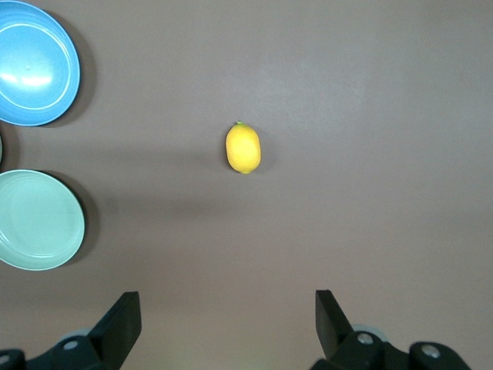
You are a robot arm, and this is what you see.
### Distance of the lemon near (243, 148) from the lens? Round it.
50 centimeters

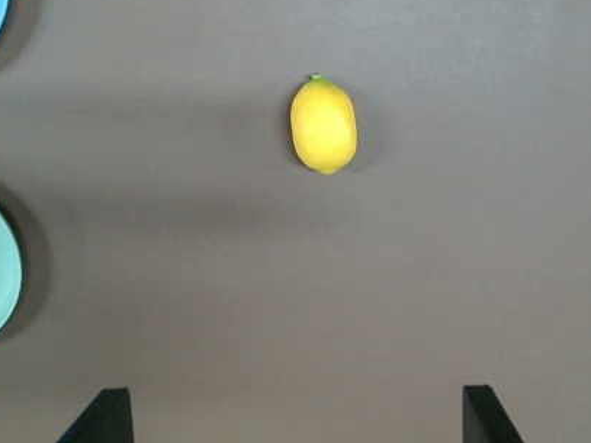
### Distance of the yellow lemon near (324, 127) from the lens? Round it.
50 centimeters

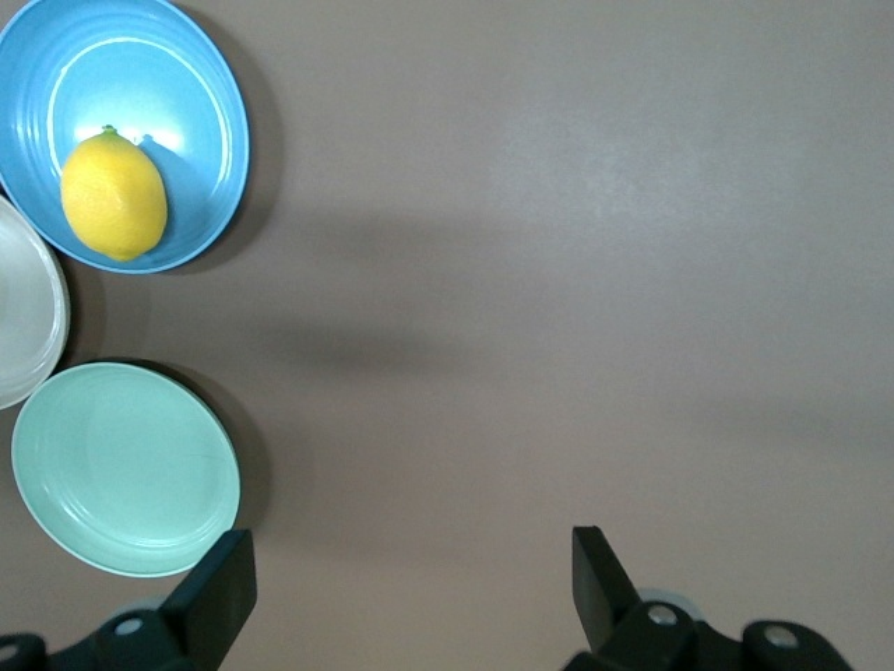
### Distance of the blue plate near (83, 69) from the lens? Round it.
39 centimeters

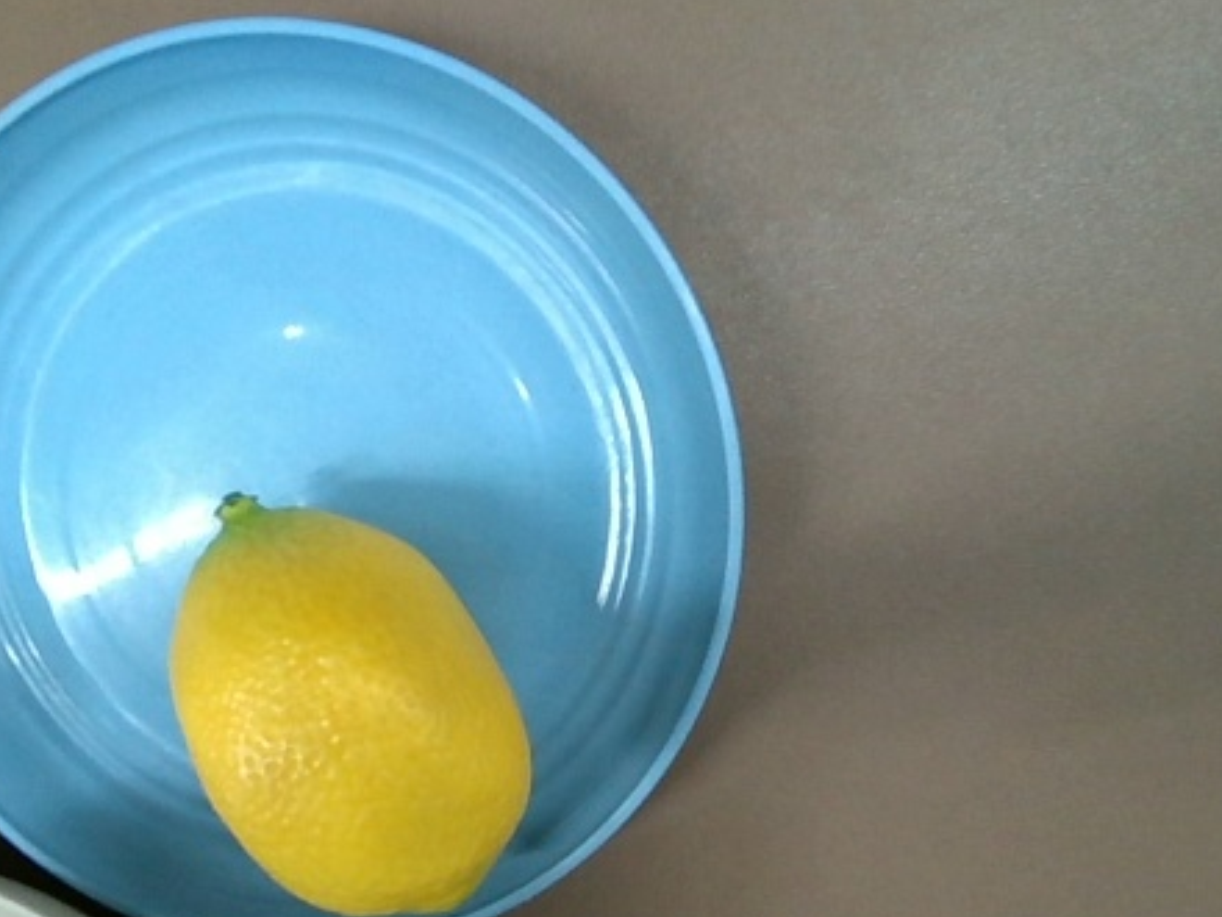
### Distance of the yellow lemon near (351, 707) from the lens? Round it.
19 centimeters

